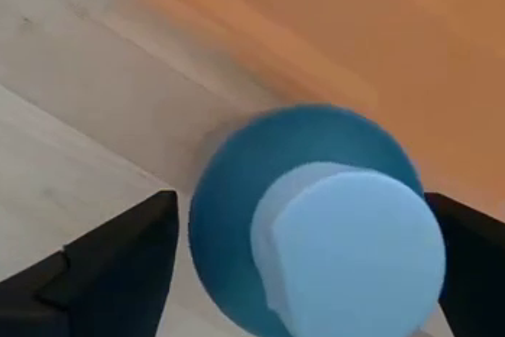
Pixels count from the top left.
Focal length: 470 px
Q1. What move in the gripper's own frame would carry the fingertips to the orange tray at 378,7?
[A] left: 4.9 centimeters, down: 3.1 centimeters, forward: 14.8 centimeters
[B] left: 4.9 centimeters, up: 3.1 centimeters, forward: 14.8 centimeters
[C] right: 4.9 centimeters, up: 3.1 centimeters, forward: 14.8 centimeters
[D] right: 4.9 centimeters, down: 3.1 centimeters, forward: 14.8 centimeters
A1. C

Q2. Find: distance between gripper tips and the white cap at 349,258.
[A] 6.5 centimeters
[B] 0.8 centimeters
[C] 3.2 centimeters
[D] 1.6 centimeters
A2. C

